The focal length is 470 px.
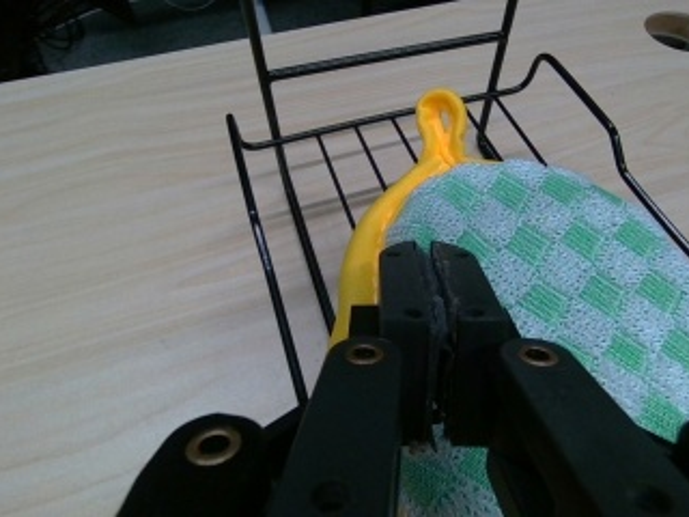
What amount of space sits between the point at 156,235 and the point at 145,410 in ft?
0.270

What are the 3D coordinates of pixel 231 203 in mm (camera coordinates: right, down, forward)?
(-55, -27, 233)

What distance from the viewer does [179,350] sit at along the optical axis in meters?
0.192

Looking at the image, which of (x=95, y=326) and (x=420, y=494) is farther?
(x=95, y=326)

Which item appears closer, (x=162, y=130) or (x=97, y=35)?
(x=162, y=130)

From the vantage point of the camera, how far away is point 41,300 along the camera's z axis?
209mm

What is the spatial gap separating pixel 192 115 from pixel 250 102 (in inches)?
1.31

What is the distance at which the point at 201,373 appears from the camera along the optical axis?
186 millimetres

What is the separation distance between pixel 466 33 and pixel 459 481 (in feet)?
0.975

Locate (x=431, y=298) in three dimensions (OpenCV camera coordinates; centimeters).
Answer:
(1.7, 0.8, 9.1)

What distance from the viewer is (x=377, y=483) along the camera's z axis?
0.049 meters

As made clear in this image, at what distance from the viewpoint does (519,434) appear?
64 mm

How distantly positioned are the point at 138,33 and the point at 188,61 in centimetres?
128.0

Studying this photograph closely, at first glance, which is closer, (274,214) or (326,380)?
(326,380)

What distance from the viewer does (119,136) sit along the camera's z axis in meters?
0.265

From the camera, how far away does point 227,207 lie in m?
0.232

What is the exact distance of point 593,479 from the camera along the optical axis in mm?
48

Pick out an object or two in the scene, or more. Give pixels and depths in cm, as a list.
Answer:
- loop handle [442, 106]: 17.2 cm
